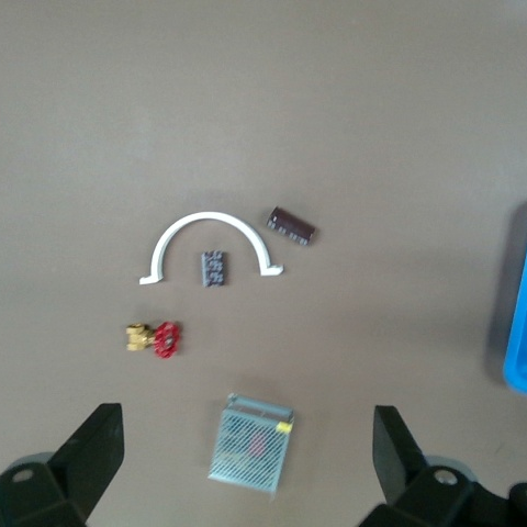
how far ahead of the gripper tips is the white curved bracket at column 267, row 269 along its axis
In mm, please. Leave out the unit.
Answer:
419
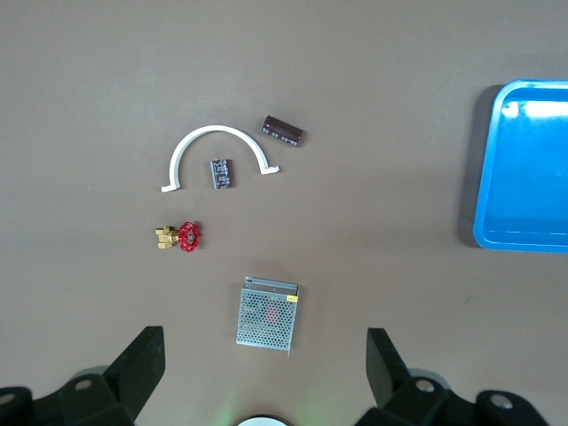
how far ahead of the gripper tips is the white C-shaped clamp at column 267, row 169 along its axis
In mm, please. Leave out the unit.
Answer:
405
